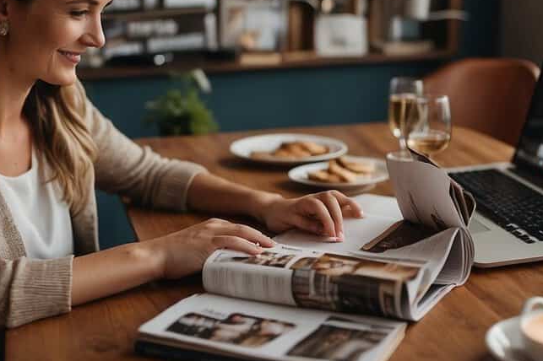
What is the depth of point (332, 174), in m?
1.69
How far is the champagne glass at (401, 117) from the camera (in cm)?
181.6
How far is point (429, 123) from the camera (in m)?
1.68
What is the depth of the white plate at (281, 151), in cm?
198.7
